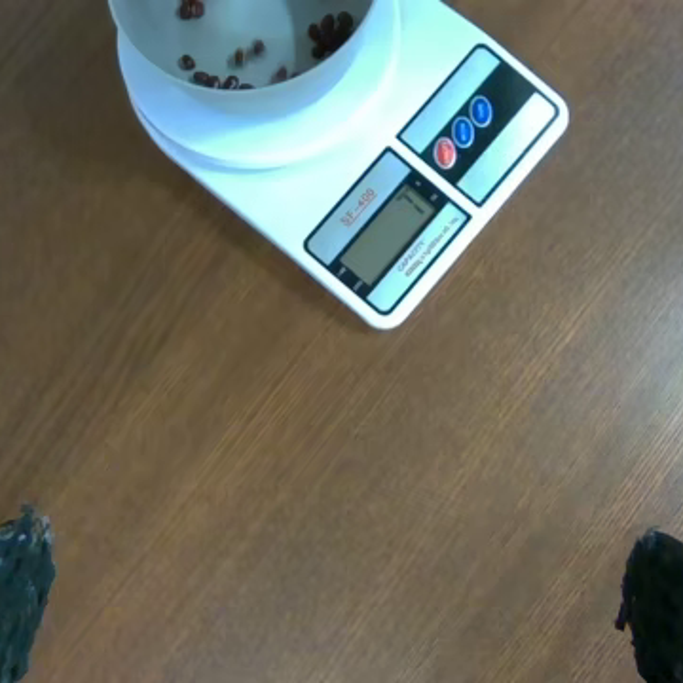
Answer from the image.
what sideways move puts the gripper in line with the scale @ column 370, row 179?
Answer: Right: 1.2 cm.
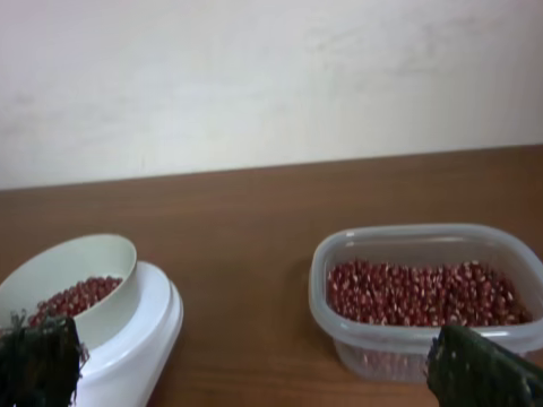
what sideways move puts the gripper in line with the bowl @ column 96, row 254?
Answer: Left: 16.5 cm.
